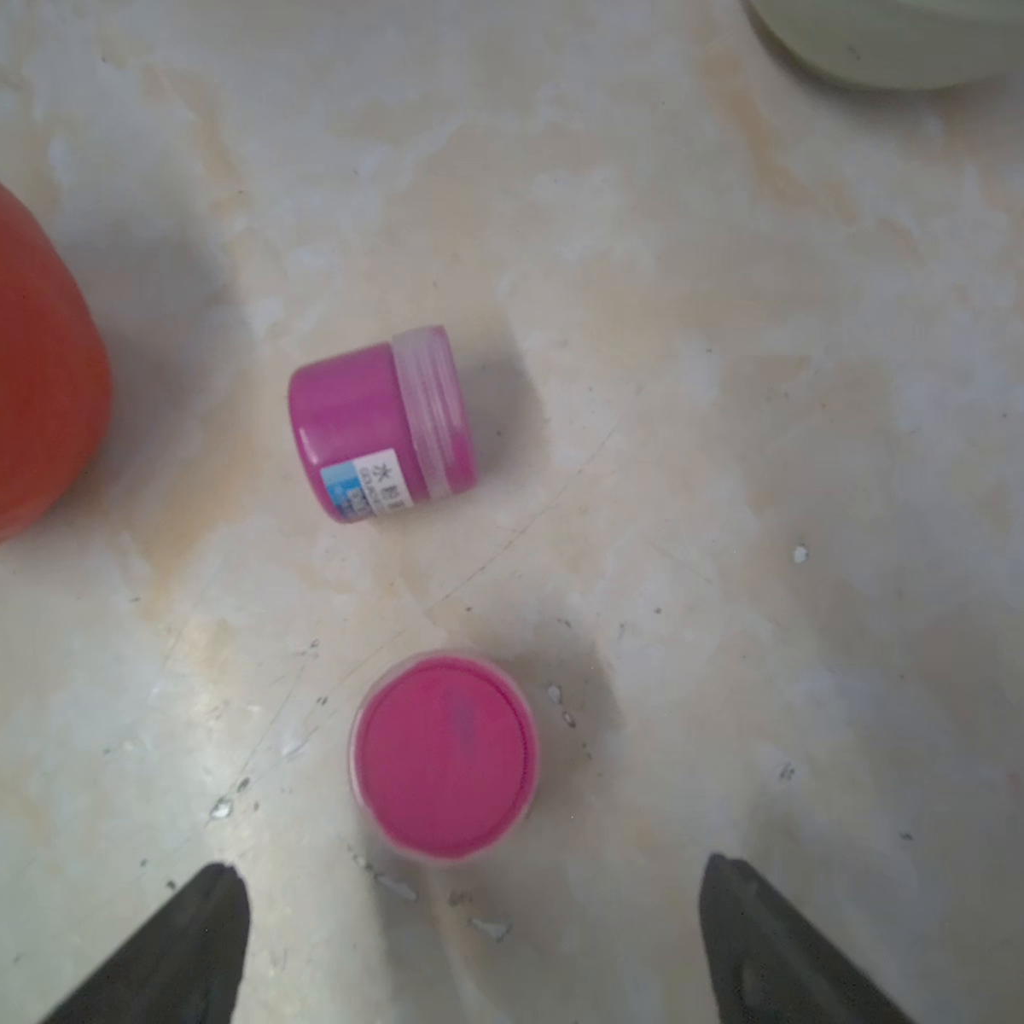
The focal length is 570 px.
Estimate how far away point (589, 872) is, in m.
0.12
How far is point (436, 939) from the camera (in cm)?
12.1
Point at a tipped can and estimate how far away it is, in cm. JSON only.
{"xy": [376, 426], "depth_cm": 11.2}
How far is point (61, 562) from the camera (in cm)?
14.2
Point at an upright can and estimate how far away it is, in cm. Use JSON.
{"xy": [444, 753], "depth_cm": 9.6}
